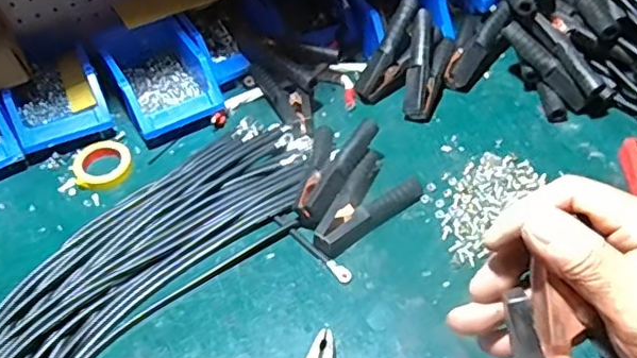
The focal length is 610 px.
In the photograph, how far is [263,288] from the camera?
0.637 meters

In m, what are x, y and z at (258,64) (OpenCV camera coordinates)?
(-0.080, -0.154, 0.817)

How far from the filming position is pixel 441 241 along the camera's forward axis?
2.157 feet

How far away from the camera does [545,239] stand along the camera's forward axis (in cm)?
28.3

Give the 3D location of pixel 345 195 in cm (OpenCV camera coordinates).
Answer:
(3.0, 1.9, 67.8)

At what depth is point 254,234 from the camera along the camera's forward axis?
2.241 feet

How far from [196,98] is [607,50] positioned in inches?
20.34

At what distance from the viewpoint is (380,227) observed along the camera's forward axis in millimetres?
679

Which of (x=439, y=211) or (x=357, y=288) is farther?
(x=439, y=211)

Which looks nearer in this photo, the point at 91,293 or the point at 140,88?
the point at 91,293

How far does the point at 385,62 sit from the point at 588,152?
27.3 centimetres

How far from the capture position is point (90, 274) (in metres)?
0.647

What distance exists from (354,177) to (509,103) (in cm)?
26.1

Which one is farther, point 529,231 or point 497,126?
point 497,126

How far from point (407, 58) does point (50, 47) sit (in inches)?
19.72

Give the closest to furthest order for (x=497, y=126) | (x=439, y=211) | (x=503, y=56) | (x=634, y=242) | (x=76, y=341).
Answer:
(x=634, y=242) < (x=76, y=341) < (x=439, y=211) < (x=497, y=126) < (x=503, y=56)

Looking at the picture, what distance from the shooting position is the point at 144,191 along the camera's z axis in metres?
0.721

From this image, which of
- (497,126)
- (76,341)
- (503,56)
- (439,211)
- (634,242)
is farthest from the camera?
(503,56)

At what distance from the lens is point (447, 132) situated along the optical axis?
2.542ft

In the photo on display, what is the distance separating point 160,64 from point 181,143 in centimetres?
16.3

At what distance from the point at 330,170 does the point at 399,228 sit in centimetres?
10.1

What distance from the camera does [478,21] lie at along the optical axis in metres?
0.929

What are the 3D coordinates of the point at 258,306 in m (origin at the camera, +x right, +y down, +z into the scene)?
(-0.062, 0.132, 0.623)
